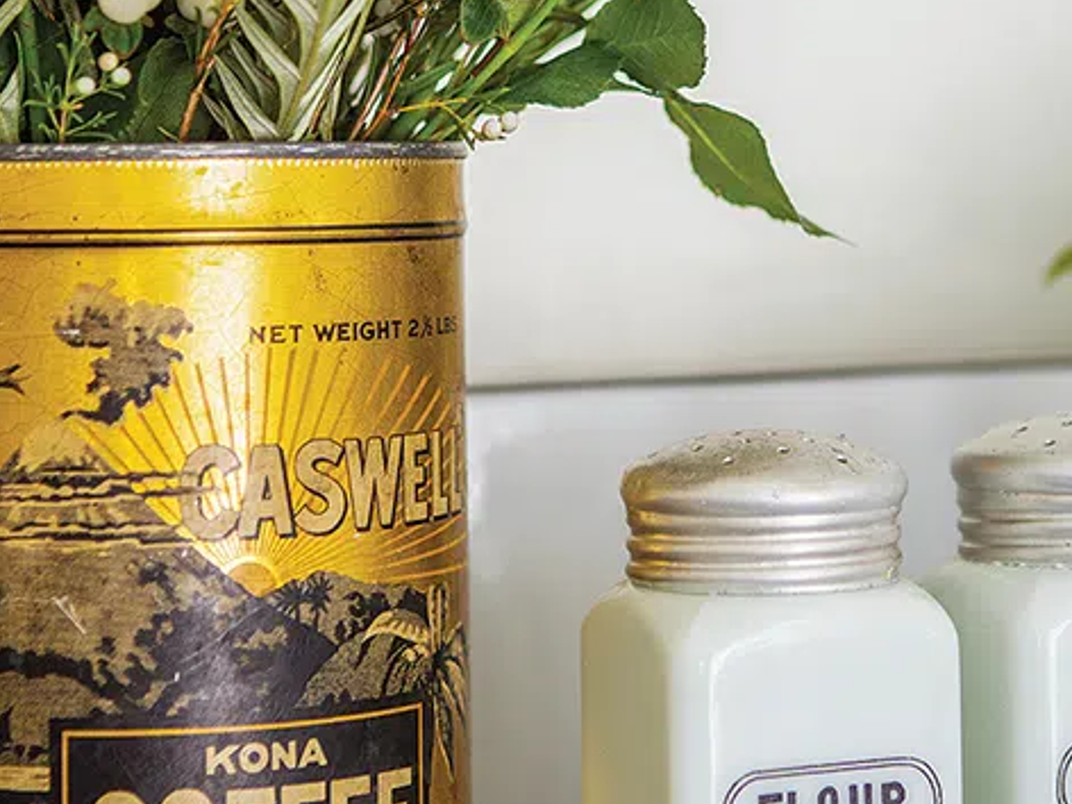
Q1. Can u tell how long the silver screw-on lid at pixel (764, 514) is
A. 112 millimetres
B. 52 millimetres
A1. B.

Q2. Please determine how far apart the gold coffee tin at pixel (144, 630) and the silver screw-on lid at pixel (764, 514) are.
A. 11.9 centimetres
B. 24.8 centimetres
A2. A.

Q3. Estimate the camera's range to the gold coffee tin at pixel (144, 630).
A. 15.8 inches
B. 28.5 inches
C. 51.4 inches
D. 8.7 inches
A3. B.

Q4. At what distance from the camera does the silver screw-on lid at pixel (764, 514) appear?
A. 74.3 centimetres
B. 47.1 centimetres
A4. A.

